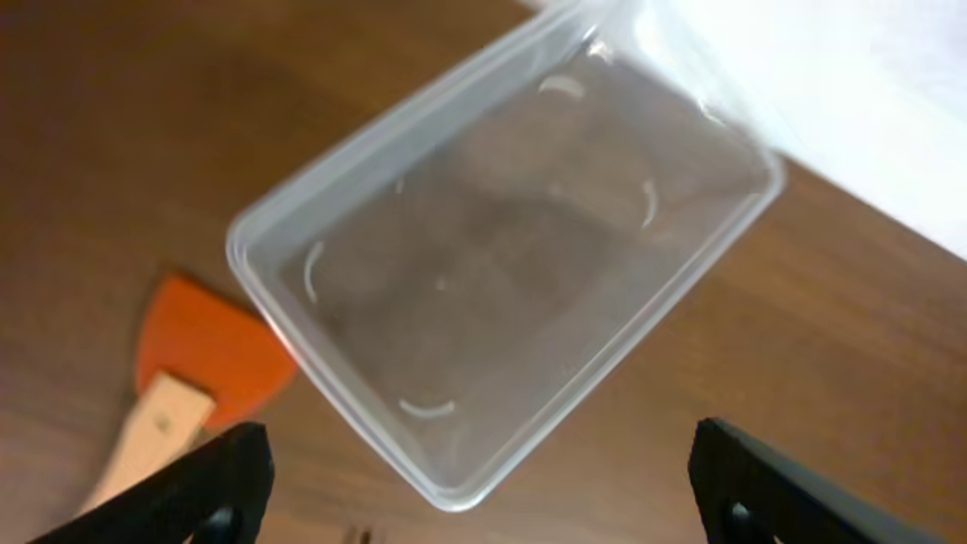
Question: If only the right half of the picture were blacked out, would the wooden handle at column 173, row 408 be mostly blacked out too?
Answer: No

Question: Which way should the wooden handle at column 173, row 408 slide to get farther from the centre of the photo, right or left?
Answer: Left

